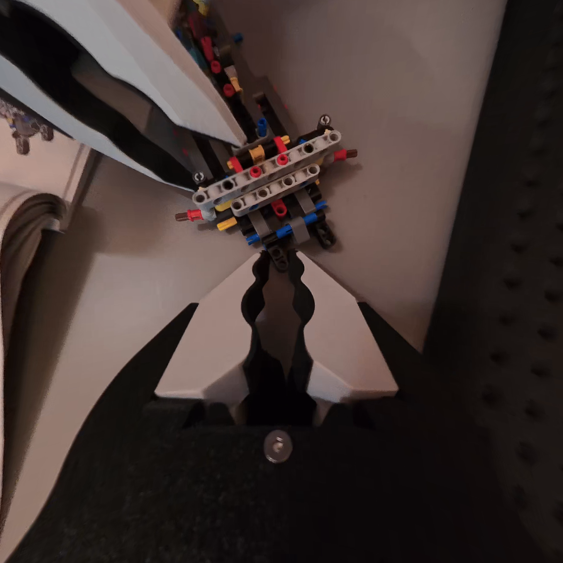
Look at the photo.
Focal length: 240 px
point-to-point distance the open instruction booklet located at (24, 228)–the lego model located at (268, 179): 13 cm
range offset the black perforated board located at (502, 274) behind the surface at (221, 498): 9 cm
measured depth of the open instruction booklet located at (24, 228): 13 cm
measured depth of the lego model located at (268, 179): 13 cm
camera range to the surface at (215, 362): 7 cm
